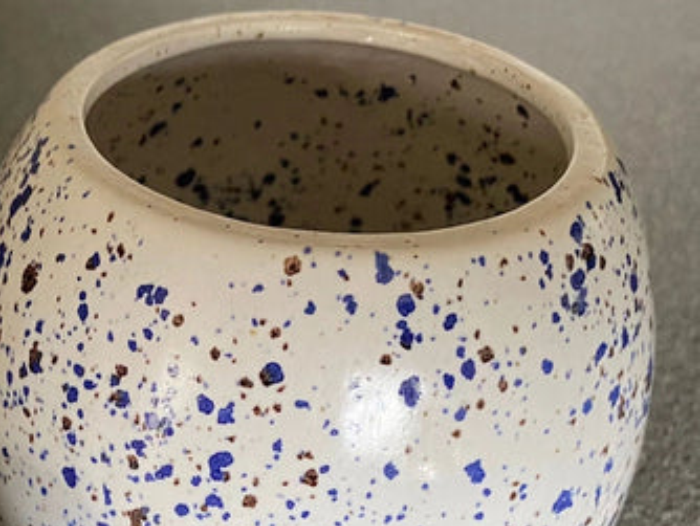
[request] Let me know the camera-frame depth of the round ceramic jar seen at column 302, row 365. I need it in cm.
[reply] 32.4 cm
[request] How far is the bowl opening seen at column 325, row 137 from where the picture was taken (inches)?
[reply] 16.2 in
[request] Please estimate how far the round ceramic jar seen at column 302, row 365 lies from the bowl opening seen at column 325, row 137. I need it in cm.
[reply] 10.1 cm
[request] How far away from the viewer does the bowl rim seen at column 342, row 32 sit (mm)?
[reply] 392 mm
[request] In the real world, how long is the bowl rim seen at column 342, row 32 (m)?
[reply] 0.089 m
